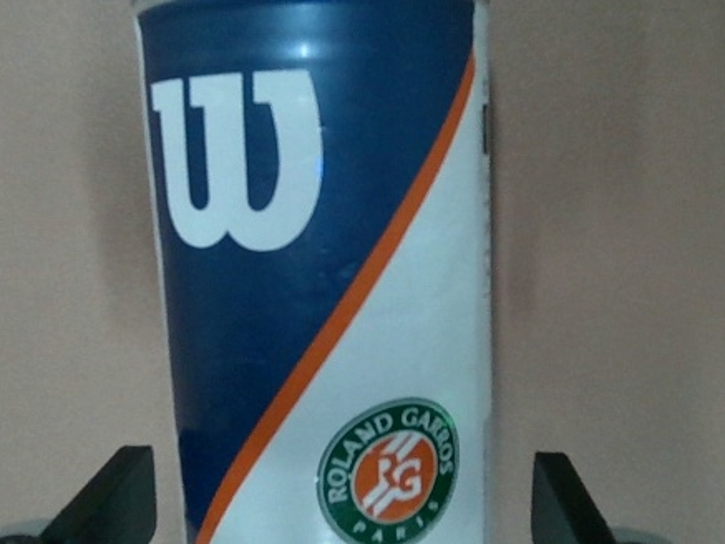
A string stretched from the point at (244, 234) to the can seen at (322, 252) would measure 1.4 centimetres.
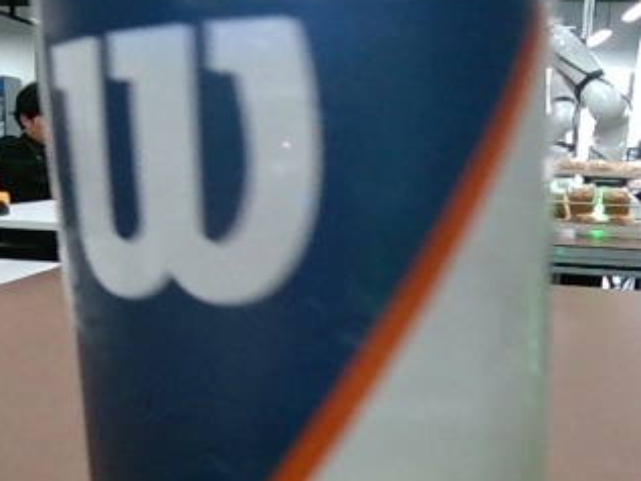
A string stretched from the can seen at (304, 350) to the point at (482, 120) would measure 3.4 centimetres.
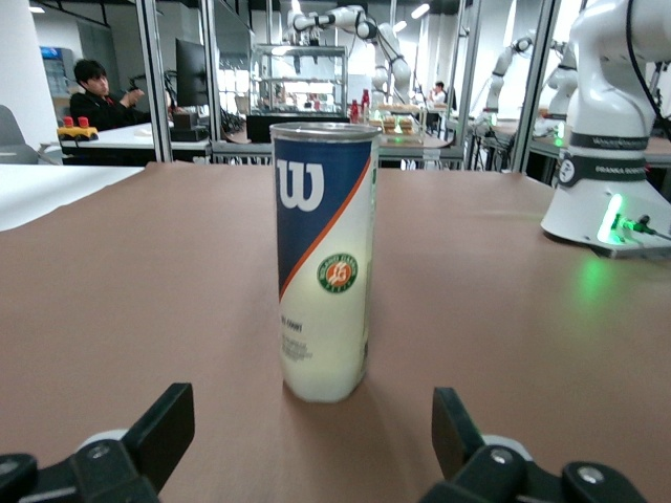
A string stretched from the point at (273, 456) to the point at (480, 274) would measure 40.3 centimetres.
